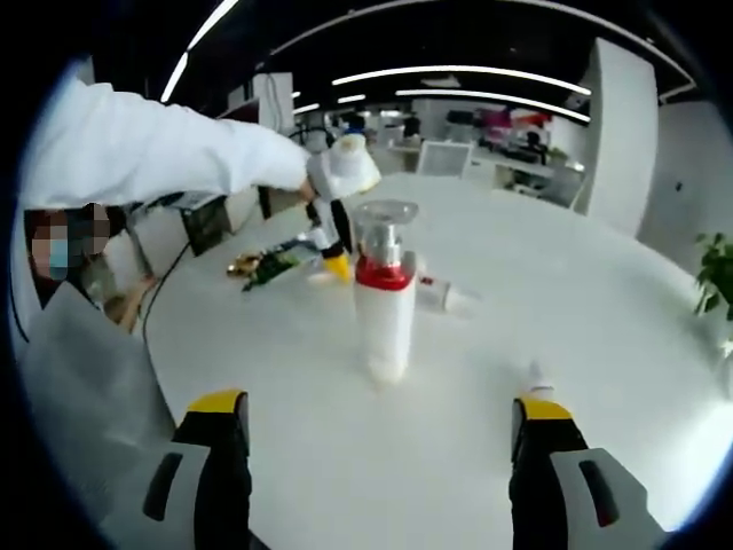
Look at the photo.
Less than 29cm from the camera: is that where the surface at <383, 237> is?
Yes
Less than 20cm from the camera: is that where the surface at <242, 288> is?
No
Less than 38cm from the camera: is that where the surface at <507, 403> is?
Yes
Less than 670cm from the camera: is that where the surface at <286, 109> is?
Yes
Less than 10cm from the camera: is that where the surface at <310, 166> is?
No
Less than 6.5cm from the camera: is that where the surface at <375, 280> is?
No
